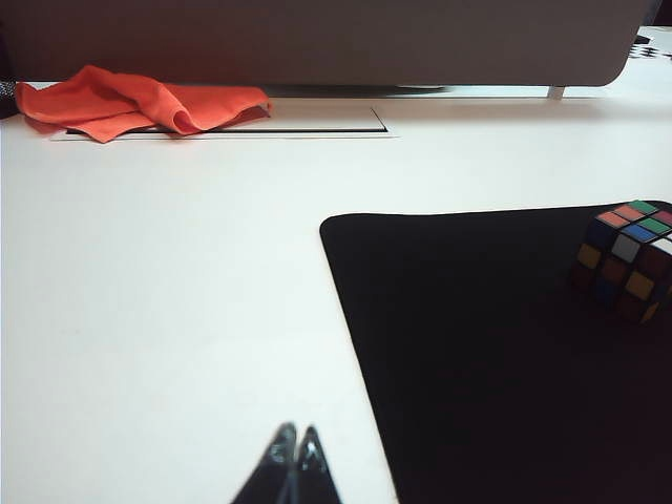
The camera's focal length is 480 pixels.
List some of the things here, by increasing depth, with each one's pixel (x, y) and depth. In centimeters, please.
black mat: [488, 379]; 27.9 cm
rubik's cube: [624, 259]; 31.7 cm
orange cloth: [103, 104]; 58.5 cm
dark monitor: [303, 42]; 64.0 cm

